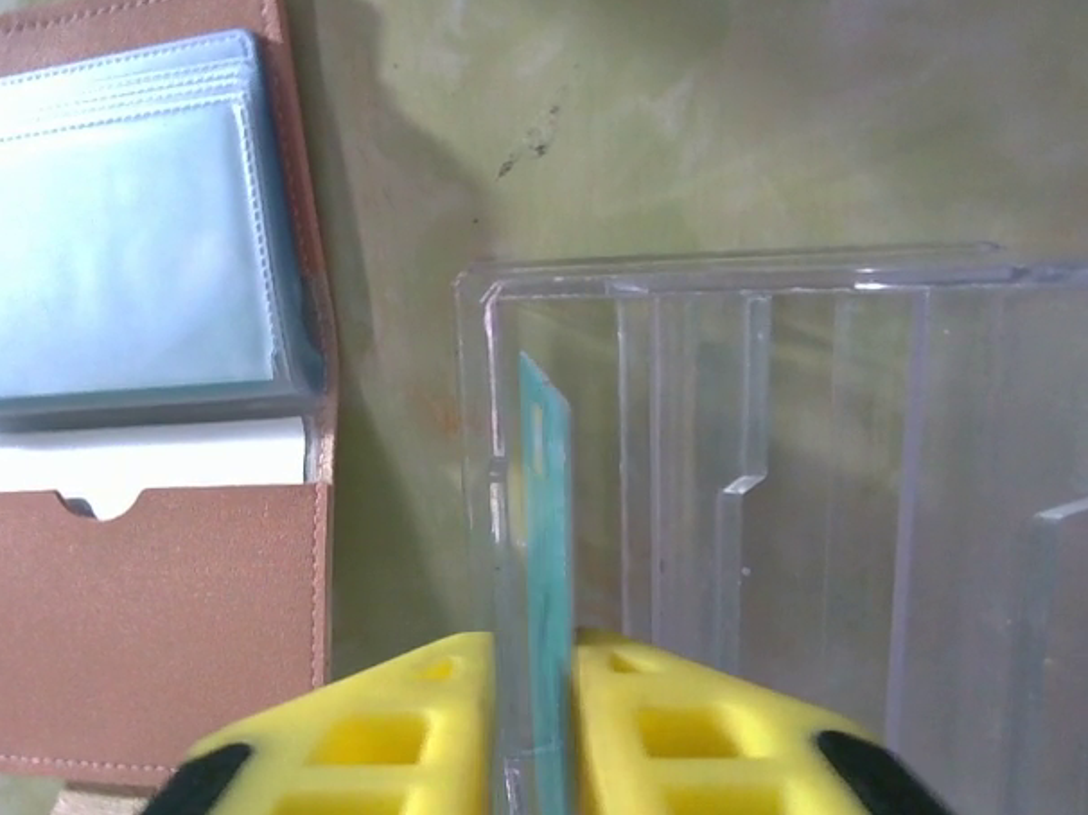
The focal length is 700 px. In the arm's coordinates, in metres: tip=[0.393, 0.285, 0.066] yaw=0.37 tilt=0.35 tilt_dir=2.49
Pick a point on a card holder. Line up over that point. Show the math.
Card holder: at (105, 643)
Spot straight below the gripper: (575, 534)
Error right in the picture ≈ -0.099 m
Error up in the picture ≈ -0.023 m
Picture right, in the arm's axes = (cos(yaw), sin(yaw)) = (cos(0.37), sin(0.37)) = (0.932, 0.362)
Picture up, in the arm's axes = (-sin(yaw), cos(yaw)) = (-0.362, 0.932)
Move = error right × picture right + error up × picture up = -0.099 × (0.932, 0.362) + (-0.023) × (-0.362, 0.932) = (-0.084, -0.057) m
Target = tip + move = (0.393, 0.285) + (-0.084, -0.057) = (0.309, 0.228) m
Length of the move = √((-0.084)² + (-0.057)²) = 0.102 m
Lined up before moving (within 0.02 m)? 0.102 ≥ 0.02, so no
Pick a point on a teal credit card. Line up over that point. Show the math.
Teal credit card: at (559, 630)
Spot straight below the gripper: (575, 534)
Error right in the picture ≈ 0.005 m, ignoring height (the point only appears left of the landing spot because of the viewpoint)
Error up in the picture ≈ 0.010 m, ignoring height (the point only appears below the landing spot because of the viewpoint)
Picture right, in the arm's axes = (cos(yaw), sin(yaw)) = (cos(0.37), sin(0.37)) = (0.932, 0.362)
Picture up, in the arm's axes = (-sin(yaw), cos(yaw)) = (-0.362, 0.932)
Move = error right × picture right + error up × picture up = 0.005 × (0.932, 0.362) + 0.010 × (-0.362, 0.932) = (0.001, 0.011) m
Target = tip + move = (0.393, 0.285) + (0.001, 0.011) = (0.394, 0.296) m
Length of the move = √(0.001² + 0.011²) = 0.011 m
Lined up before moving (within 0.02 m)? 0.011 < 0.02, so yes
